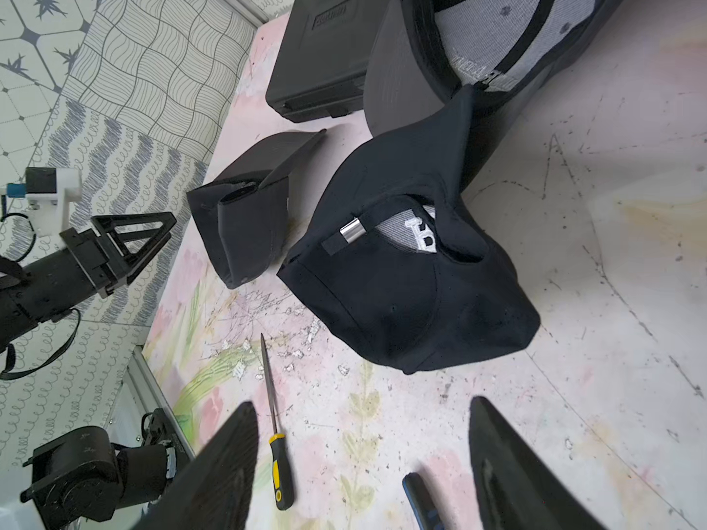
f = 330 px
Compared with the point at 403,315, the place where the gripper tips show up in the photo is lower.
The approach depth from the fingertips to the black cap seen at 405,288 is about 7 inches.
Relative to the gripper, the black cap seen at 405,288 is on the right.
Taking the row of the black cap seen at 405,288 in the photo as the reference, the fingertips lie below it.
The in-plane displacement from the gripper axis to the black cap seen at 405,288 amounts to 2 inches right and 3 inches down.
